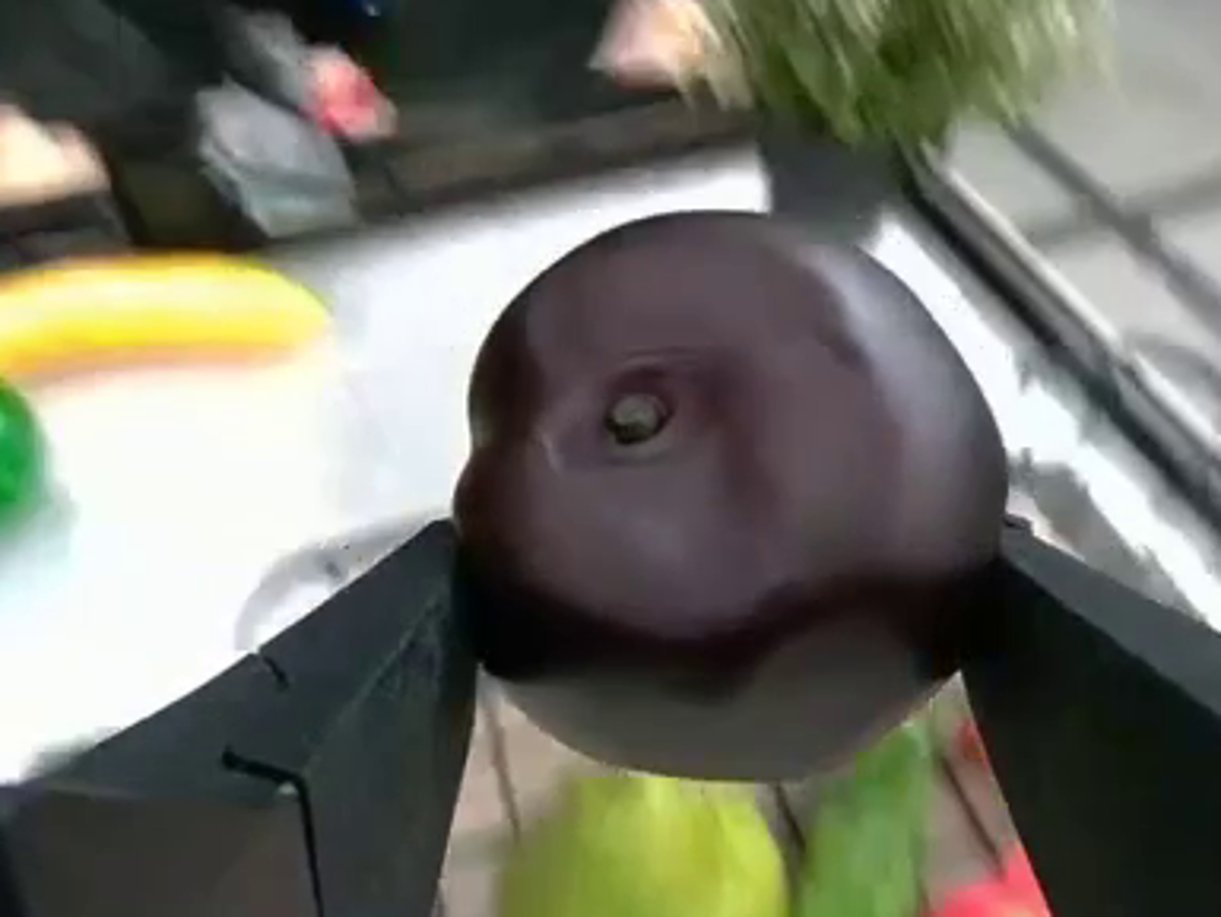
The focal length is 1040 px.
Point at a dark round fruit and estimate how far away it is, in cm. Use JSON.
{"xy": [724, 487], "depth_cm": 9.1}
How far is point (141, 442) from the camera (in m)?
0.434
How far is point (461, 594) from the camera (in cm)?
9.2
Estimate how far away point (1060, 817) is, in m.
0.083
